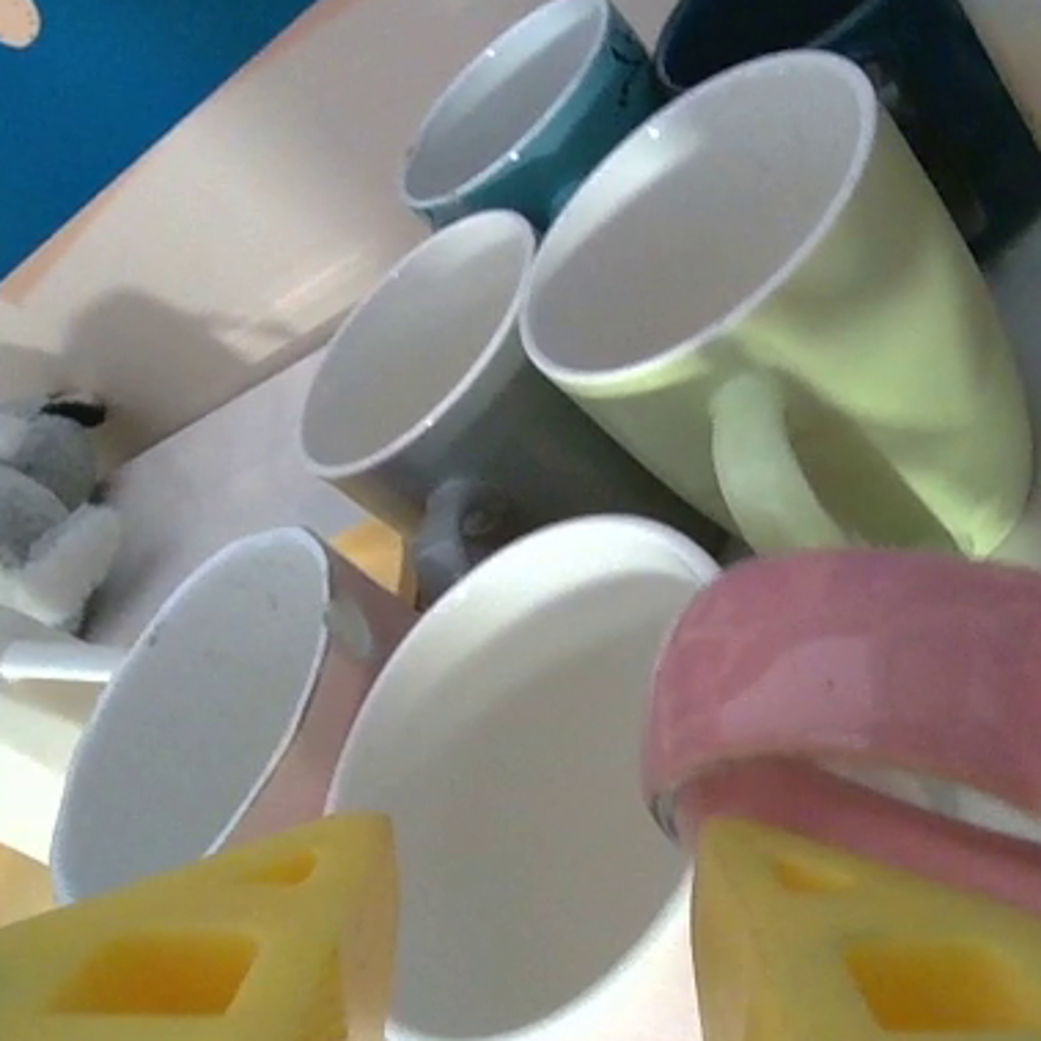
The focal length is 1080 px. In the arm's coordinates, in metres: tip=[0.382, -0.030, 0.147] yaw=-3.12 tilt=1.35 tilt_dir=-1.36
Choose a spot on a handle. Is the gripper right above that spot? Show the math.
Handle: pixel (31, 660)
Where the gripper would land: (746, 987)
Error right in the picture ≈ -0.284 m
Error up in the picture ≈ 0.190 m
Picture right, in the arm's axes = (cos(yaw), sin(yaw)) = (cos(-3.12), sin(-3.12)) = (-1.000, -0.022)
Picture up, in the arm's axes = (-sin(yaw), cos(yaw)) = (0.022, -1.000)
Move = error right × picture right + error up × picture up = -0.284 × (-1.000, -0.022) + 0.190 × (0.022, -1.000) = (0.288, -0.184) m
Goal = tip + move = (0.382, -0.030) + (0.288, -0.184) = (0.670, -0.214) m
Length of the move = √(0.288² + (-0.184)²) = 0.342 m
Lined up (within 0.02 m)? 0.342 ≥ 0.02, so no
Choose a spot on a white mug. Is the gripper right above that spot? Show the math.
White mug: pixel (580, 602)
Where the gripper would land: (746, 987)
Error right in the picture ≈ -0.027 m
Error up in the picture ≈ 0.073 m
Picture right, in the arm's axes = (cos(yaw), sin(yaw)) = (cos(-3.12), sin(-3.12)) = (-1.000, -0.022)
Picture up, in the arm's axes = (-sin(yaw), cos(yaw)) = (0.022, -1.000)
Move = error right × picture right + error up × picture up = -0.027 × (-1.000, -0.022) + 0.073 × (0.022, -1.000) = (0.029, -0.072) m
Goal = tip + move = (0.382, -0.030) + (0.029, -0.072) = (0.411, -0.102) m
Length of the move = √(0.029² + (-0.072)²) = 0.078 m
Lined up (within 0.02 m)? 0.078 ≥ 0.02, so no
